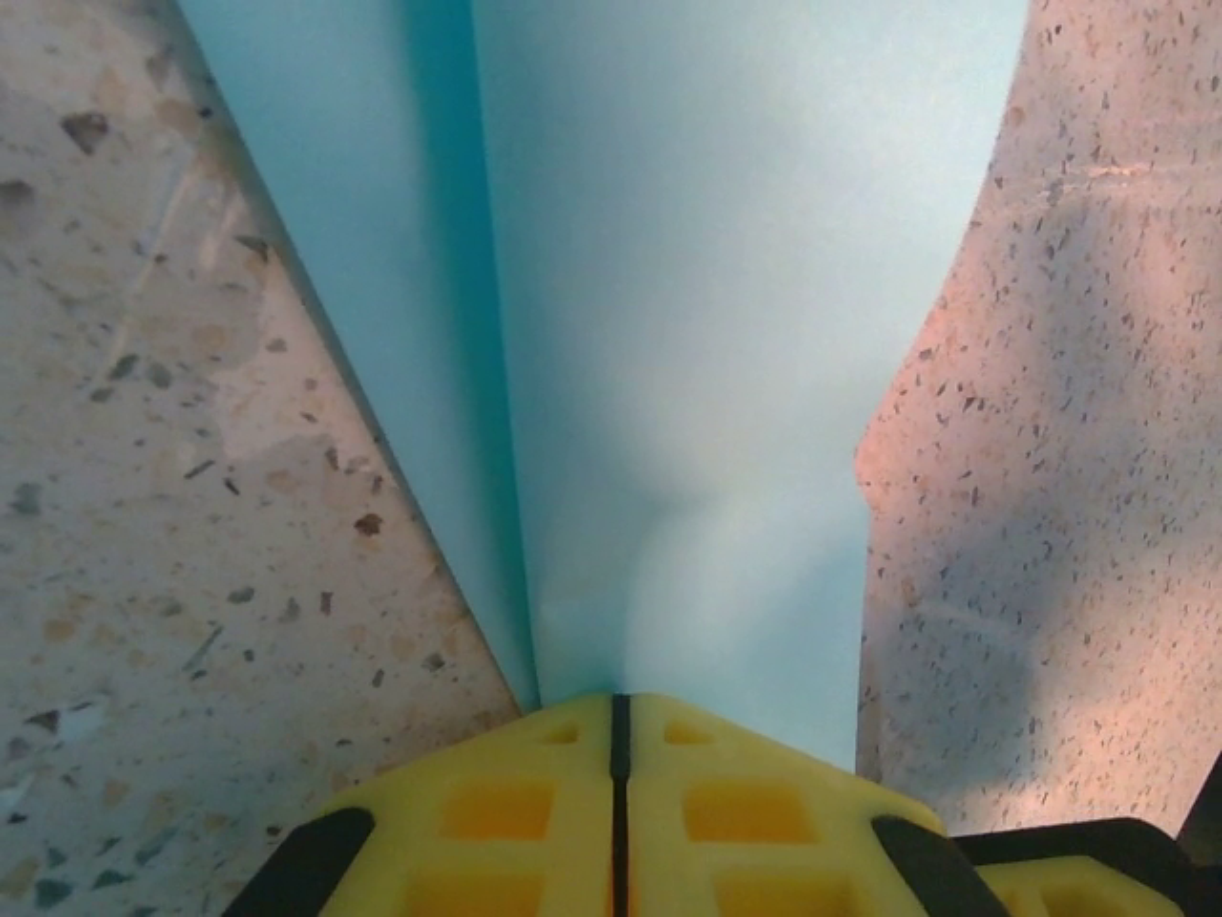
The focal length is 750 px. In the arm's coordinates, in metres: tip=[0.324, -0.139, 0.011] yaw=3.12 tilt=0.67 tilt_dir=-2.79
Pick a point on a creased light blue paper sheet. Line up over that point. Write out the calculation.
Creased light blue paper sheet: pixel (707, 287)
Spot straight below the gripper: (608, 720)
Error right in the image ≈ 0.014 m
Error up in the image ≈ 0.054 m
Image right, in the arm's axes = (cos(yaw), sin(yaw)) = (cos(3.12), sin(3.12)) = (-1.000, 0.022)
Image up, in the arm's axes = (-sin(yaw), cos(yaw)) = (-0.022, -1.000)
Move = error right × image right + error up × image up = 0.014 × (-1.000, 0.022) + 0.054 × (-0.022, -1.000) = (-0.015, -0.054) m
Target = tip + move = (0.324, -0.139) + (-0.015, -0.054) = (0.309, -0.193) m
Length of the move = √((-0.015)² + (-0.054)²) = 0.056 m
Lined up already (within 0.02 m)? 0.056 ≥ 0.02, so no
